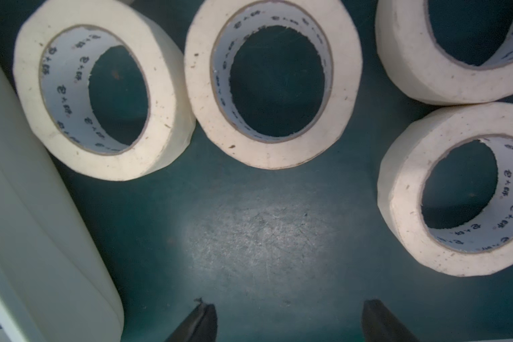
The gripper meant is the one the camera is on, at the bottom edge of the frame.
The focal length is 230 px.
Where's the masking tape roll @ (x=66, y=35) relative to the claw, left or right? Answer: Left
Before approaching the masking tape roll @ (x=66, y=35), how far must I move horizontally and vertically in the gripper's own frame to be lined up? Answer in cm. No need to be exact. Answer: Left: 15 centimeters / up: 11 centimeters
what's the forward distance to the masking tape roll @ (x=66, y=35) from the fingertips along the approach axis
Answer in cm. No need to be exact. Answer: 12 centimeters
